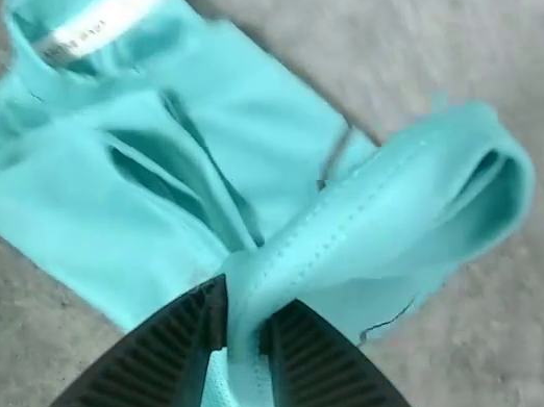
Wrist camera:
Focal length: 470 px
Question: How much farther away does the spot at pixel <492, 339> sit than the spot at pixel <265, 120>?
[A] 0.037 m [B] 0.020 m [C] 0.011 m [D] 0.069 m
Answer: A

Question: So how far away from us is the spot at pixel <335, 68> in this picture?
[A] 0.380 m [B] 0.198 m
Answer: B

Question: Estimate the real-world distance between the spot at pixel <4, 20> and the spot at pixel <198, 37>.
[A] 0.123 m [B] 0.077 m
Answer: B

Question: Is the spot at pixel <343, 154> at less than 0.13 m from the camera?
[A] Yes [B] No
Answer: B

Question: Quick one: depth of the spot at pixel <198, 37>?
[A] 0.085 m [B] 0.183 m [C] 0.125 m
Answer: B

